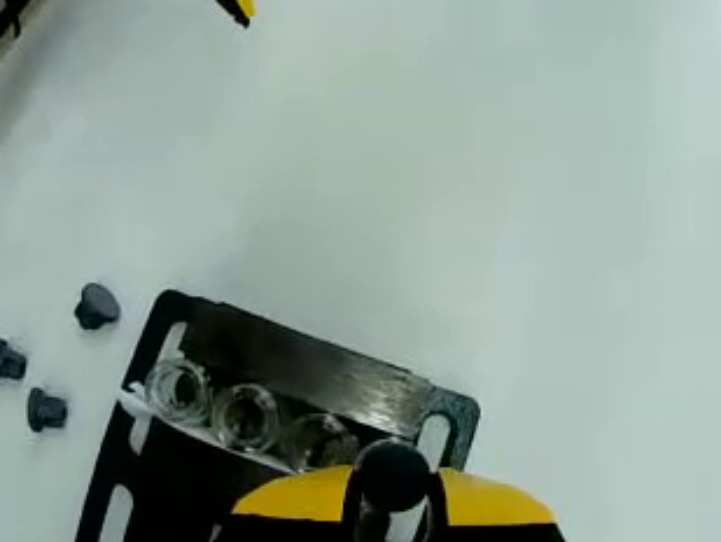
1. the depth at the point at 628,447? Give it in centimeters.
Roughly 19.1 cm
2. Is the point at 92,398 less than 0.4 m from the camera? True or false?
True
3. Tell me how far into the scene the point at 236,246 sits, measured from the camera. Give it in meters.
Roughly 0.205 m
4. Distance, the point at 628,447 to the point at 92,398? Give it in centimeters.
Roughly 23.5 cm
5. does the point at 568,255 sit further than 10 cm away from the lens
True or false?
True
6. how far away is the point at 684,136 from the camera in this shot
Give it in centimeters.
Roughly 24.3 cm
